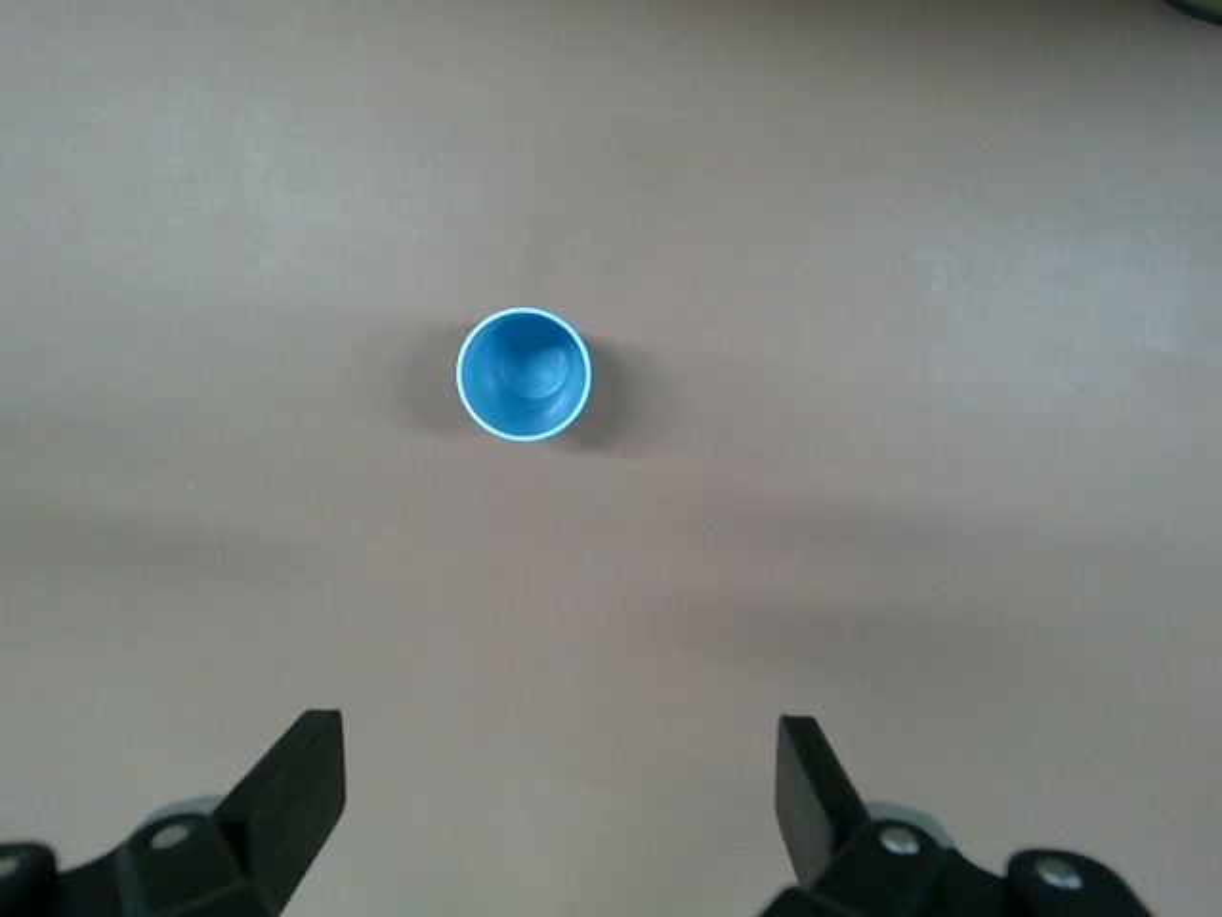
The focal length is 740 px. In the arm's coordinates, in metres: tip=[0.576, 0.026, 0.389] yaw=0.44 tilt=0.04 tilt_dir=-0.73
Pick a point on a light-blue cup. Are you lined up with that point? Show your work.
Light-blue cup: pixel (524, 362)
Where the gripper would land: (588, 460)
Error right in the picture ~ -0.046 m
Error up in the picture ~ 0.074 m
Picture right, in the arm's axes = (cos(yaw), sin(yaw)) = (cos(0.44), sin(0.44)) = (0.905, 0.426)
Picture up, in the arm's axes = (-sin(yaw), cos(yaw)) = (-0.426, 0.905)
Move = error right * picture right + error up * picture up = -0.046 * (0.905, 0.426) + 0.074 * (-0.426, 0.905) = (-0.073, 0.047) m
Target = tip + move = (0.576, 0.026) + (-0.073, 0.047) = (0.503, 0.073) m
Length of the move = sqrt((-0.073)**2 + 0.047**2) = 0.087 m
Lined up (within 0.02 m)? 0.087 >= 0.02, so no
